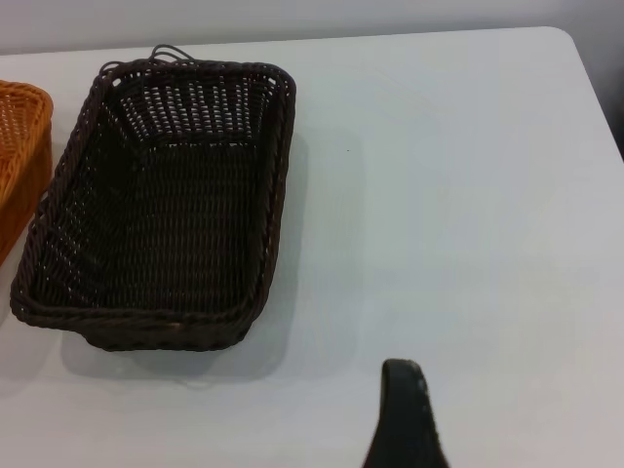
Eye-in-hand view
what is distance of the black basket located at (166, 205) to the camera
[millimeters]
Approximately 612 mm.
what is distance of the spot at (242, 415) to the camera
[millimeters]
Approximately 492 mm.
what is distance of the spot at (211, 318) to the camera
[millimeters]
Approximately 454 mm.
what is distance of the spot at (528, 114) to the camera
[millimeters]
Approximately 649 mm.
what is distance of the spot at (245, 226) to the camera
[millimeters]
Approximately 592 mm.
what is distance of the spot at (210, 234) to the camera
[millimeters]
Approximately 588 mm.
